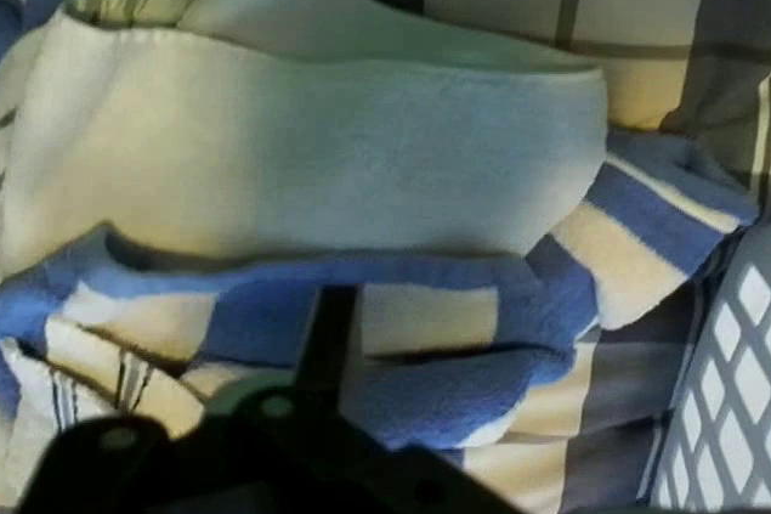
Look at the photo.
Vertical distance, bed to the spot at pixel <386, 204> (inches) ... 4.4
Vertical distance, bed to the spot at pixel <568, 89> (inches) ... 3.5
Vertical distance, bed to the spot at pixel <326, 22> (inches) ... 1.9
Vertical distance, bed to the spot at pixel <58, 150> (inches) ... 4.8
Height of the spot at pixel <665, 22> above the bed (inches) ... 0.0
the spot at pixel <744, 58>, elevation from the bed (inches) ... 0.0
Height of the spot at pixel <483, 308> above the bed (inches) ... 4.8
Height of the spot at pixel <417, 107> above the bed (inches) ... 3.8
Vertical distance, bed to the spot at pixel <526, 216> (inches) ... 3.8
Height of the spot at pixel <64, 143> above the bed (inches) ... 4.8
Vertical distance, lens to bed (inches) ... 19.5
